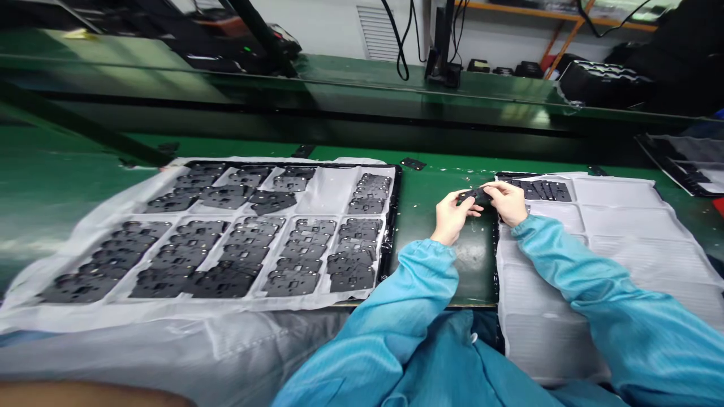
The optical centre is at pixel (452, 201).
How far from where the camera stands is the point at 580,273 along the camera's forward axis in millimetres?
288

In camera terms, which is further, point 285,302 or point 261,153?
point 261,153

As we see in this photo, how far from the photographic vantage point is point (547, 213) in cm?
40.3

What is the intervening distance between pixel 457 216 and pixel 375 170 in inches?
11.27

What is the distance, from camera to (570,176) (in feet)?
1.482

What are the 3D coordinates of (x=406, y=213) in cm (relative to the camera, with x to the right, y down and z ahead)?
(-10.6, 3.8, 41.4)

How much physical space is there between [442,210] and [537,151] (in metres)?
1.052

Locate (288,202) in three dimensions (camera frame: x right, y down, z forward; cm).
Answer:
(-35.2, 0.5, 38.5)

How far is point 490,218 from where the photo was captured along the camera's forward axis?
1.388ft

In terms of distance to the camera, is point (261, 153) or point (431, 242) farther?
point (261, 153)

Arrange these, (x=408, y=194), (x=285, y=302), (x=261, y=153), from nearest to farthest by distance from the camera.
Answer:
(x=285, y=302)
(x=408, y=194)
(x=261, y=153)

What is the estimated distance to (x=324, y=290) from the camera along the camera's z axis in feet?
0.981

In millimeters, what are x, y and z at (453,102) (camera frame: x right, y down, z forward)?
(11, -686, 929)

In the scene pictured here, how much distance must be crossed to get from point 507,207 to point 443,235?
13.8cm

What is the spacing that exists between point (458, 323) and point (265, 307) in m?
0.317

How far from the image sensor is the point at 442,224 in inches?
12.58

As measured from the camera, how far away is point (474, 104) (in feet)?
3.030

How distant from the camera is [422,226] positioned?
0.393 metres

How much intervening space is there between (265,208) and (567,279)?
0.597 metres

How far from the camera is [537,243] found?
0.315 m

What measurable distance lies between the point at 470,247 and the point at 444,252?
0.347 feet

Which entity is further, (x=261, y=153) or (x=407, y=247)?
(x=261, y=153)

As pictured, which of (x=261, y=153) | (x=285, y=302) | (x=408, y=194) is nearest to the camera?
(x=285, y=302)
